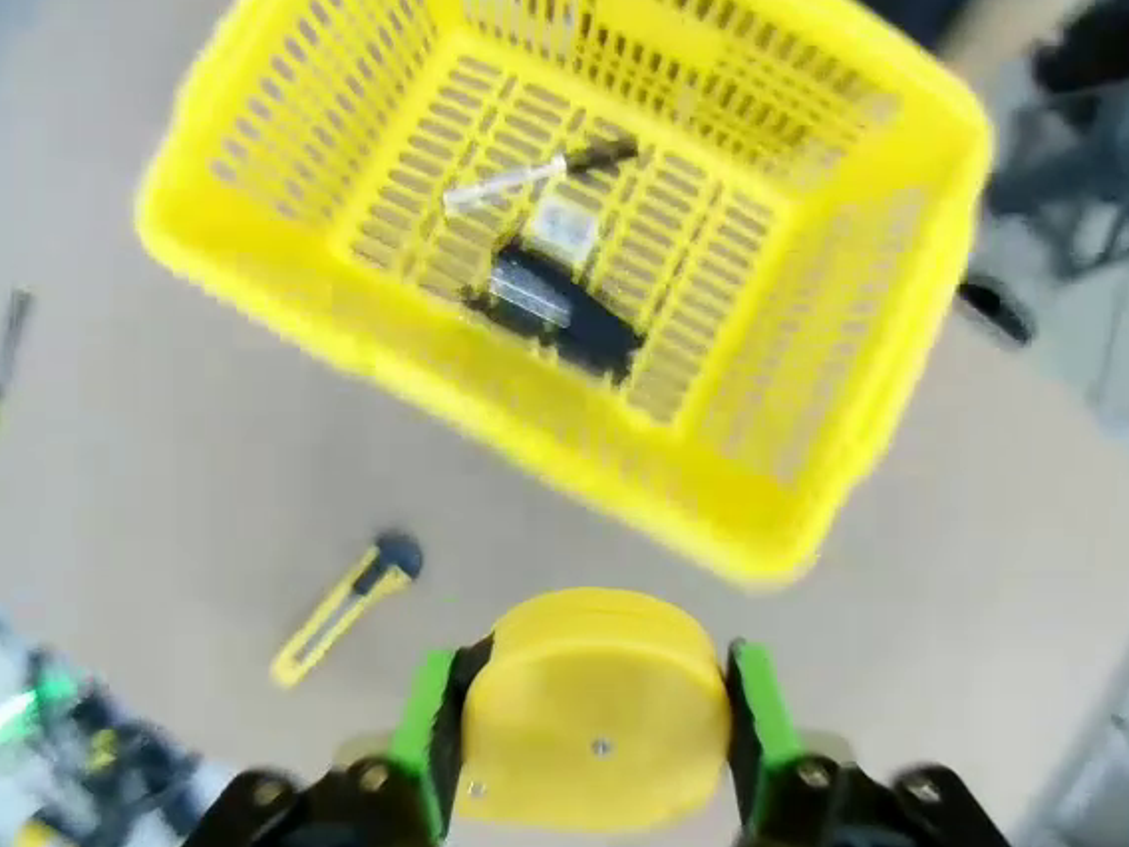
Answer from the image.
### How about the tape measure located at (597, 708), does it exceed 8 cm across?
no

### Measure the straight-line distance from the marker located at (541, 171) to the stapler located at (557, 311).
about 9.5 cm

